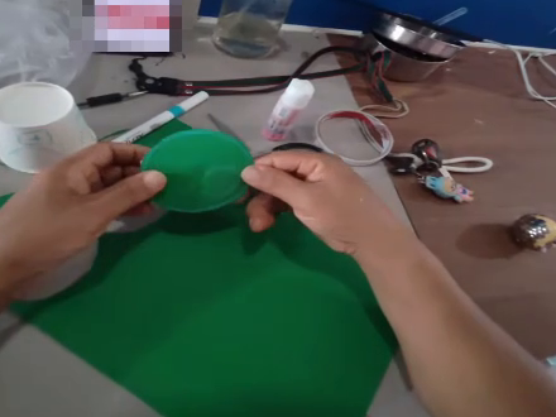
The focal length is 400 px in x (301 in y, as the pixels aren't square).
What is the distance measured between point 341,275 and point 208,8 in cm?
41.7

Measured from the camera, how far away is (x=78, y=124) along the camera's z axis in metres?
0.294

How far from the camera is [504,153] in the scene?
46.1 centimetres

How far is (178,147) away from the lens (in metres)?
0.262

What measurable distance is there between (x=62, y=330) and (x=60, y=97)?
0.644ft

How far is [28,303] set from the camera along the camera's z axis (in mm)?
294

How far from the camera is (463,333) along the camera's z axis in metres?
0.289

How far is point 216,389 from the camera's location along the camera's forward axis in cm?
30.3

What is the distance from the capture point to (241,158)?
274 mm

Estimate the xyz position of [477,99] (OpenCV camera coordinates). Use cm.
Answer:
(26.5, -18.6, 49.7)

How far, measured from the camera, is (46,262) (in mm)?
234

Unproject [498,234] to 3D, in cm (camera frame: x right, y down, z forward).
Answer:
(21.2, 3.0, 41.1)

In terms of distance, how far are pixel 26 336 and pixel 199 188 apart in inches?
5.92

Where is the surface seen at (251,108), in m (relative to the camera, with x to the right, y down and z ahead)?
(-0.028, -0.136, 0.401)

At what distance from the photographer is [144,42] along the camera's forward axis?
0.383 m

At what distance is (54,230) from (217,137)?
112 mm

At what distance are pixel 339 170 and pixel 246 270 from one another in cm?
12.5
